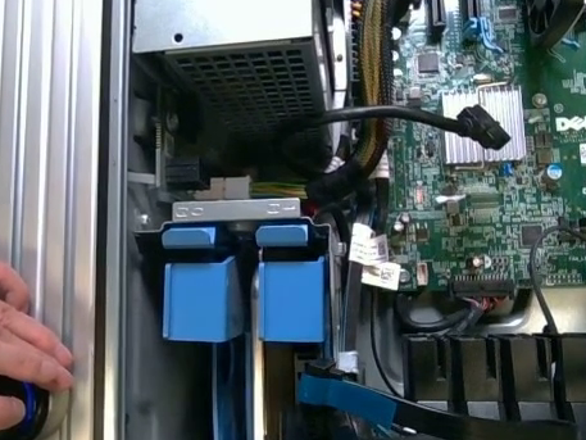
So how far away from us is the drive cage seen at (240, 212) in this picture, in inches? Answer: Approx. 6.7 in
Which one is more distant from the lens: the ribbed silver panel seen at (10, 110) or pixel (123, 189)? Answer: The ribbed silver panel seen at (10, 110)
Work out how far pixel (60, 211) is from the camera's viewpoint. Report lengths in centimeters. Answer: Approx. 35.4 cm
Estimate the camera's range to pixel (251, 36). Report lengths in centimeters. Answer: Approx. 16.8 cm
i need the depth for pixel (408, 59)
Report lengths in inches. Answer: Approx. 12.2 in
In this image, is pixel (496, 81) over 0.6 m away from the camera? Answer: No
